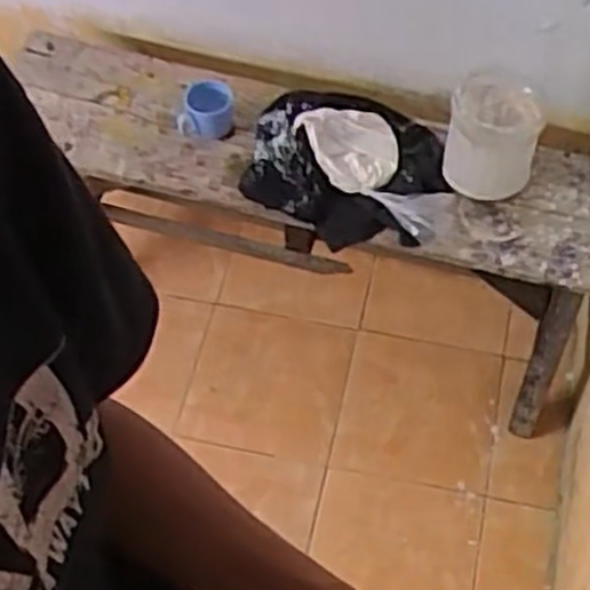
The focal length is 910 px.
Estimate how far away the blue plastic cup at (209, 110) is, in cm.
150.1
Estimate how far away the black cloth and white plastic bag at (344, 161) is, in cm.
146.8
